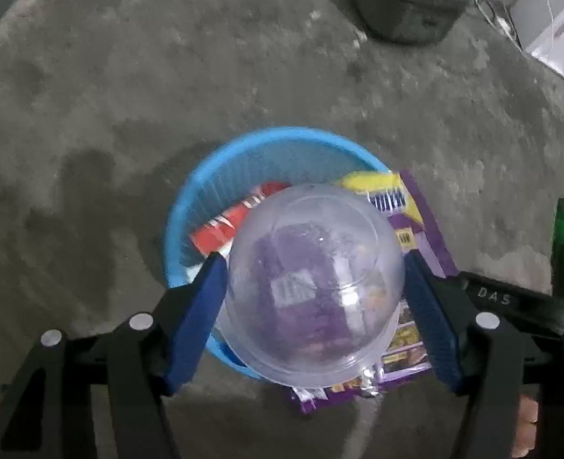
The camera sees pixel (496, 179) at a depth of 60.5 centimetres.
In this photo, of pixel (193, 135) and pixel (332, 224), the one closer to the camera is pixel (332, 224).
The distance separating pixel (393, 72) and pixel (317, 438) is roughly 73.4 centimetres.
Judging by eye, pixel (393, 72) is 63.1 centimetres from the camera.
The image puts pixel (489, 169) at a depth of 60.8 centimetres.
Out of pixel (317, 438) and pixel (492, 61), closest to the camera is pixel (317, 438).
